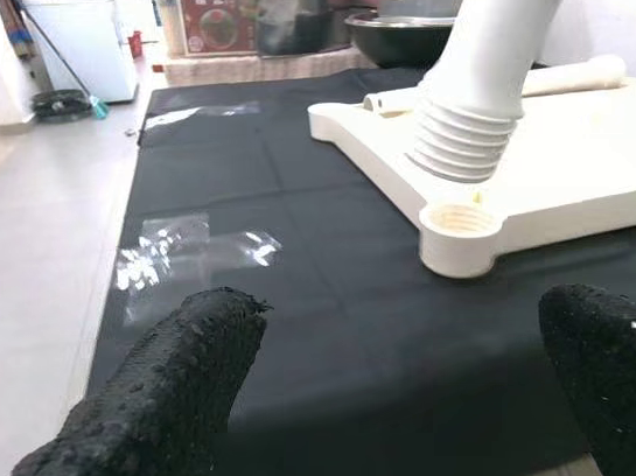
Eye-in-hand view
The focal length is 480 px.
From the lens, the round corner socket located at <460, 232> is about 0.339 m away.
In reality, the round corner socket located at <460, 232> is 0.053 m wide.
